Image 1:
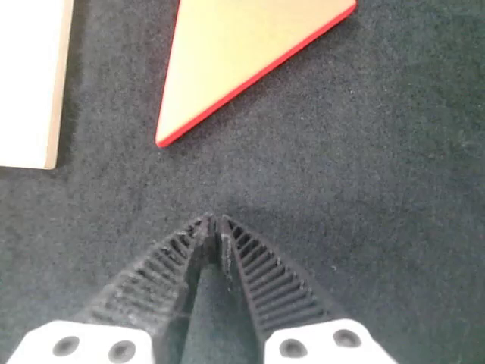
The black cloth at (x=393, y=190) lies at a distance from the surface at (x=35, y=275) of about 14.5 cm.
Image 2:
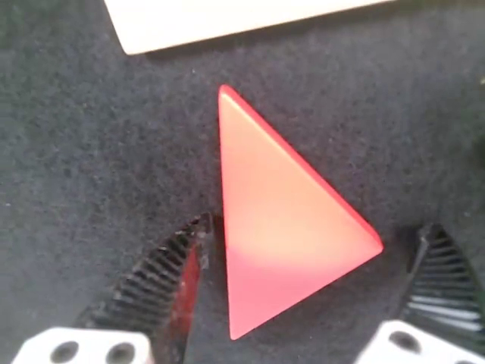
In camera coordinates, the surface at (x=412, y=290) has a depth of 8.6 cm.
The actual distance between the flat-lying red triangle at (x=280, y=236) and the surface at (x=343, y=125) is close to 4.1 cm.
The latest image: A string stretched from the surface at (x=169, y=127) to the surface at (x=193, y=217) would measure 3.4 cm.
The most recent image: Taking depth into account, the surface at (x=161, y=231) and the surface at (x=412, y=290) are 8.2 cm apart.
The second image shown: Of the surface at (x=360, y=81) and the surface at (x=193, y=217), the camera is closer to the surface at (x=360, y=81).
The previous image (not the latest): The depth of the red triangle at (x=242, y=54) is 13.8 cm.
